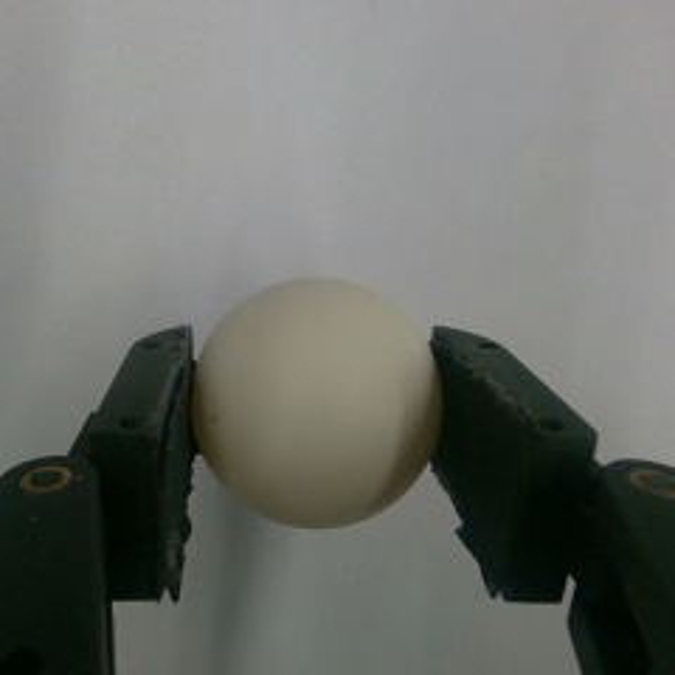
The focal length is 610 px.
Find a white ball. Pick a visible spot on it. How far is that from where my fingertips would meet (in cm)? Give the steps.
Where the fingertips would meet: at (311, 378), depth ≈ 11.4 cm
White ball: at (319, 386), depth ≈ 7.5 cm
Forward = object depth - fingertip depth = 7.5 - 11.4 = -3.9 cm
Right of the fingertips ≈ -0.2 cm
Down from the fingertips ≈ -0.1 cm
Total distance = √(forward² + right² + down²) = √((-3.9)² + (-0.2)² + (-0.1)²) = 3.9 cm
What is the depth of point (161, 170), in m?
0.150
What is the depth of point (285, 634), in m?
0.149
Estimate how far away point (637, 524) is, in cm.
5.8
